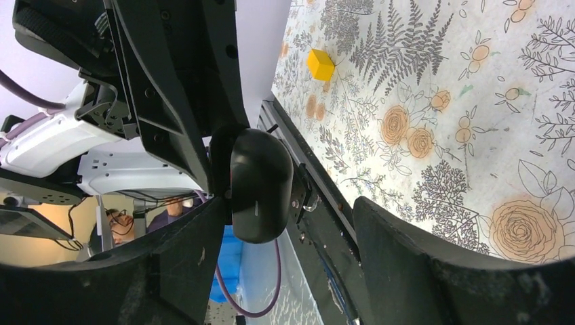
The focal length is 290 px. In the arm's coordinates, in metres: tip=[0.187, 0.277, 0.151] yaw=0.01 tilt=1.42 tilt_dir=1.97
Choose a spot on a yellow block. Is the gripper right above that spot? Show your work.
Yellow block: pixel (320, 64)
Spot straight below the gripper: (288, 201)
Gap right in the picture ≈ -0.183 m (measured parallel to the ground, though from here the point appears right of the landing spot)
Gap up in the picture ≈ 0.228 m
Picture right, in the arm's axes = (cos(yaw), sin(yaw)) = (cos(0.01), sin(0.01)) = (1.000, 0.010)
Picture up, in the arm's axes = (-sin(yaw), cos(yaw)) = (-0.010, 1.000)
Move = gap right * picture right + gap up * picture up = -0.183 * (1.000, 0.010) + 0.228 * (-0.010, 1.000) = (-0.185, 0.226) m
New position = tip + move = (0.187, 0.277) + (-0.185, 0.226) = (0.002, 0.503) m
Distance to move = sqrt((-0.185)^2 + 0.226^2) = 0.292 m
Lined up (within 0.02 m)? 0.292 >= 0.02, so no
